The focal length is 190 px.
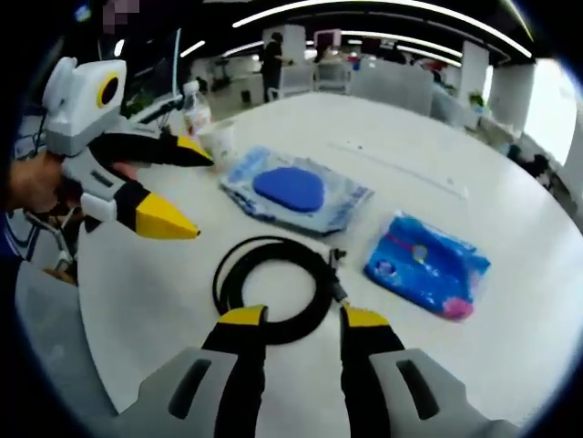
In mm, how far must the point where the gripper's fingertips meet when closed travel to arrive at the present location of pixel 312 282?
51

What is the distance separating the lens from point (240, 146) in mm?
401

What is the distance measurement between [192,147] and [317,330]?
0.214 meters

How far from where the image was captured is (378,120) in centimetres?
50.4

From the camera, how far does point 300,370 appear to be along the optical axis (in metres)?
0.123

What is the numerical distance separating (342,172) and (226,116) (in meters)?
3.799

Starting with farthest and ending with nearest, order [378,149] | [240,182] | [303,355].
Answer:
[378,149] → [240,182] → [303,355]

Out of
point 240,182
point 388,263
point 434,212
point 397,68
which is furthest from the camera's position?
point 397,68

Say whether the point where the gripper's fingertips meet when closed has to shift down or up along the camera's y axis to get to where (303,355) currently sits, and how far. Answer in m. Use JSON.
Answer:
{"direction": "down", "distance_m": 0.054}

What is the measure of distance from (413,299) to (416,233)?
0.216 ft

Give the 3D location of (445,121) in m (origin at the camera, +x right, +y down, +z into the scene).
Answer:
(1.244, -0.856, 1.131)

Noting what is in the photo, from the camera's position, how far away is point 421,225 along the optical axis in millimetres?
163

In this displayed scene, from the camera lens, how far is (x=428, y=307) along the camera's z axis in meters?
0.143

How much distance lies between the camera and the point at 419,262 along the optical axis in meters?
0.169

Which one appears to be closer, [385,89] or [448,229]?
[448,229]

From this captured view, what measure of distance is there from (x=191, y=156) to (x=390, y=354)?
0.730 feet

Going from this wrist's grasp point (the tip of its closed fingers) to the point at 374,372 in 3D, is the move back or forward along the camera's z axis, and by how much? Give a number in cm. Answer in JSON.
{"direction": "back", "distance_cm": 8.0}

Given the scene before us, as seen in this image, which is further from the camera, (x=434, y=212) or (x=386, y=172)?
(x=386, y=172)

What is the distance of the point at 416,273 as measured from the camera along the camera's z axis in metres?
0.163

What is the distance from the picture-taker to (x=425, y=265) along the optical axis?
0.544ft

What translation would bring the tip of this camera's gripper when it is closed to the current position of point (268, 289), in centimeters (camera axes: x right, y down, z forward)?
(-4.2, 0.9, 4.8)

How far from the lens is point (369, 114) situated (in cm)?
55.1

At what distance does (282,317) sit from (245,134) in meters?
0.447

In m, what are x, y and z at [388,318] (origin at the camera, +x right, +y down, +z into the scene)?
(0.081, 0.087, 0.148)

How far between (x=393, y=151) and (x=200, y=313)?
42.7 cm

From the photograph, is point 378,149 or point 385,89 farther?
point 385,89

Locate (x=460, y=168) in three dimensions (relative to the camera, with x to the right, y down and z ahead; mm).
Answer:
(374, -125, 323)
